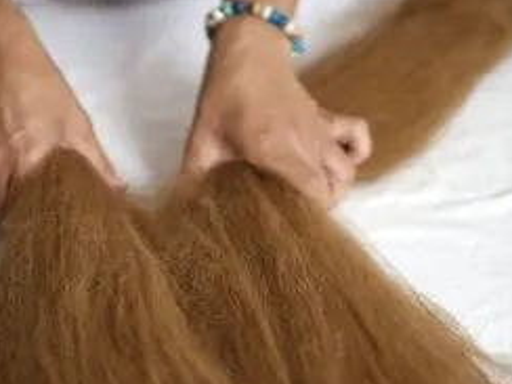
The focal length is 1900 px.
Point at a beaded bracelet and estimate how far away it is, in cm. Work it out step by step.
Pixel: (261, 13)
Edge pixels: (208, 11), (303, 34)
Size in the image = √((303 − 208)² + (34 − 11)²) = 98 px
Physical size ≈ 6.3 cm
Distance from the camera = focal length × physical size / size in the image = 1900 × 6.3 / 98 = 122.1 cm
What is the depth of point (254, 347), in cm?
101.8
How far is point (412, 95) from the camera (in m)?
1.261
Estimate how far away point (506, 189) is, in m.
1.191
